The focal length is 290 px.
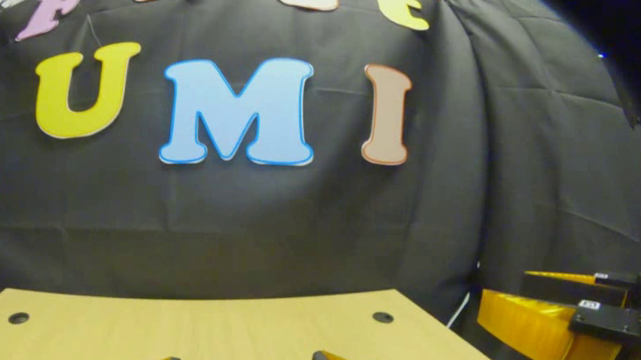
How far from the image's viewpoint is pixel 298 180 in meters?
0.68

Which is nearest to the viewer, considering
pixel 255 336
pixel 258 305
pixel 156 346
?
pixel 156 346

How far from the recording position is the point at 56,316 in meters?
0.33

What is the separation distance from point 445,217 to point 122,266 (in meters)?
0.89

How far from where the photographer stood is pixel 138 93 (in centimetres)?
54.2

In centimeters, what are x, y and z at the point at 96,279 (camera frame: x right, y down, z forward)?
(-55.2, 26.0, 50.1)

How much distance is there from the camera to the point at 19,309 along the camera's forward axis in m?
0.29

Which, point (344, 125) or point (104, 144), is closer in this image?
point (104, 144)

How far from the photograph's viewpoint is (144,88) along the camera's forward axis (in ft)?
1.79

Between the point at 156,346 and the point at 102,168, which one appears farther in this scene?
the point at 102,168

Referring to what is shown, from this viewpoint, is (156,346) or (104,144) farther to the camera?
(104,144)

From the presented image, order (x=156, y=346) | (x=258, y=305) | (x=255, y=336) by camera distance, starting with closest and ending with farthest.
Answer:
(x=156, y=346) → (x=255, y=336) → (x=258, y=305)

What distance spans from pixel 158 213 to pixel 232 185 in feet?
0.61

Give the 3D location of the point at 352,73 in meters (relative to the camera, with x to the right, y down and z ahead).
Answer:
(0.102, -0.326, 0.713)

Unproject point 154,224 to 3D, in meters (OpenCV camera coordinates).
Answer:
(-0.376, 0.104, 0.559)

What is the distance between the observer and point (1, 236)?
383mm

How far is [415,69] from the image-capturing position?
0.74 m

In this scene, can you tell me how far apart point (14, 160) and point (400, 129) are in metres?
1.01

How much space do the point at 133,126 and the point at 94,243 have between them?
339mm

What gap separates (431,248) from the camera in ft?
2.51

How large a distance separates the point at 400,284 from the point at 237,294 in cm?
46.2

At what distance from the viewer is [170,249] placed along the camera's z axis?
0.57 meters

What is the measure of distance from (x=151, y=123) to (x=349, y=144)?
470 mm
